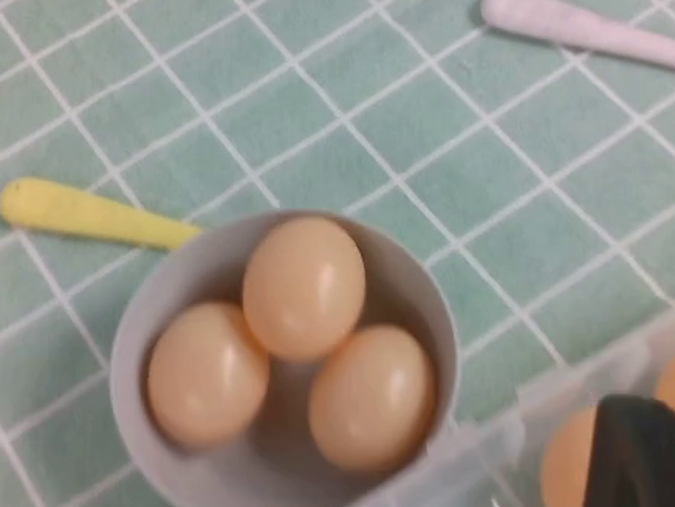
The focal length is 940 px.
From the spot at pixel (565, 33) to the bowl near (171, 467) it is 0.267 m.
Comparing how far the yellow utensil near (93, 214) and the bowl near (171, 467) are from the camera, the farther is the yellow utensil.
In this image, the depth of the spot at pixel (225, 135) is roughly 0.440 m.
Looking through the camera, the spot at pixel (206, 484) is about 0.338 m away.
The spot at pixel (565, 33) is more remote from the camera than the spot at pixel (250, 410) by 0.106 m.
From the spot at pixel (250, 410) to the yellow utensil near (93, 214) it is 0.135 m.
From the look of it, the spot at pixel (589, 76) is 0.431 m from the camera.
A straight line from the spot at pixel (206, 484) to the spot at pixel (225, 135) would be 0.171 m long.
